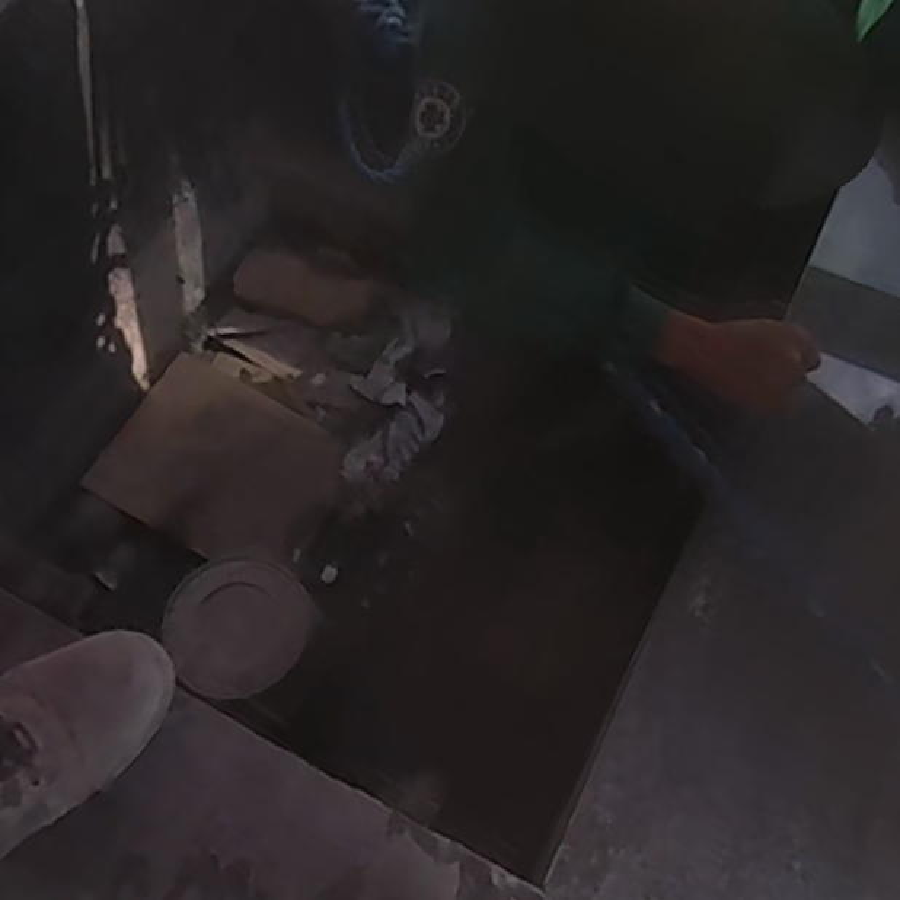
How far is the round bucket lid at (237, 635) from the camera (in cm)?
152.7
